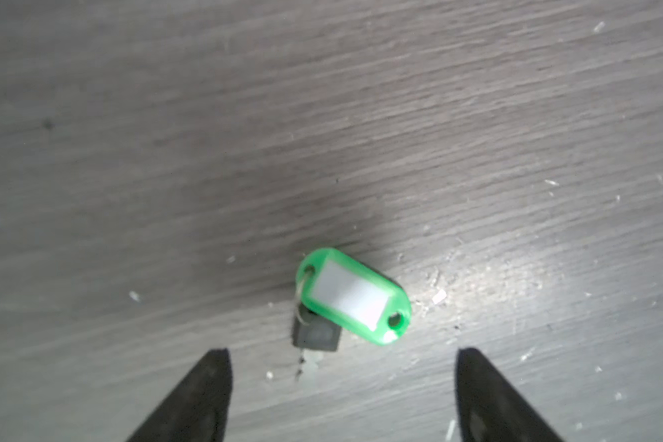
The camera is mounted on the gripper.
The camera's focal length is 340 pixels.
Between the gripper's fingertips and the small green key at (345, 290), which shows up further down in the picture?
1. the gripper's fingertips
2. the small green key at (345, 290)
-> 1.
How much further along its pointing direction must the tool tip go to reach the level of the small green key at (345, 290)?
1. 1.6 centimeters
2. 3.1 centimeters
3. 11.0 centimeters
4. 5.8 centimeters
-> 2.
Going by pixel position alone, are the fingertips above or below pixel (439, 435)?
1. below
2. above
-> 2.
